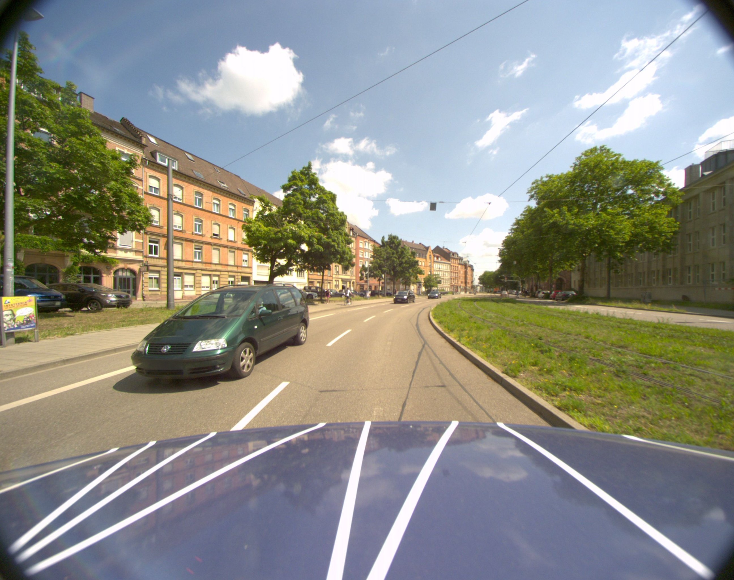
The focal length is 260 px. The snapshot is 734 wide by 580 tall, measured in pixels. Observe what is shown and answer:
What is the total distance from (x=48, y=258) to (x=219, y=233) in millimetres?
15935

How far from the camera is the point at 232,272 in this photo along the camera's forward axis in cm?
3609

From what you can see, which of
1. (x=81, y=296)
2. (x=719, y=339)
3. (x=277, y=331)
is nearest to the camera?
(x=277, y=331)

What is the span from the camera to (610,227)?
83.0ft

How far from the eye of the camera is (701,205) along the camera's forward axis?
85.1 feet

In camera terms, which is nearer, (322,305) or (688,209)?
(322,305)

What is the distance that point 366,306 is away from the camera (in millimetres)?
26964

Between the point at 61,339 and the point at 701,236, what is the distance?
4696cm

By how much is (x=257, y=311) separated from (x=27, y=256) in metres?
27.7

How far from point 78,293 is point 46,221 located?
5370 millimetres

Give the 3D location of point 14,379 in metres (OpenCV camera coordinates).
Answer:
(-6.72, 1.63, 4.90)

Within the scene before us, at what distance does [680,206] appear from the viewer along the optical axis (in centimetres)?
2885

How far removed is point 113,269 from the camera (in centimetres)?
2450

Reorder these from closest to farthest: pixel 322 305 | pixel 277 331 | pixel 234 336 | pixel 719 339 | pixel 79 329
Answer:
pixel 234 336
pixel 277 331
pixel 719 339
pixel 79 329
pixel 322 305

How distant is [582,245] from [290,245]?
90.5 ft

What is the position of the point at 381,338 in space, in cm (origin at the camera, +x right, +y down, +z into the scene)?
(44, 157, 878)

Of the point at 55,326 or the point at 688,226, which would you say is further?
the point at 688,226

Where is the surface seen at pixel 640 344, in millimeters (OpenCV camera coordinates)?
(7302, 1390, 6906)

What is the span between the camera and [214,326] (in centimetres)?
469

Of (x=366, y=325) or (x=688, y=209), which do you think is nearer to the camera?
(x=366, y=325)

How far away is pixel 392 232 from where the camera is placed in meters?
47.0

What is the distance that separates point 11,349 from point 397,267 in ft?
142

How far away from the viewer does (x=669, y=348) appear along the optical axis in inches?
258
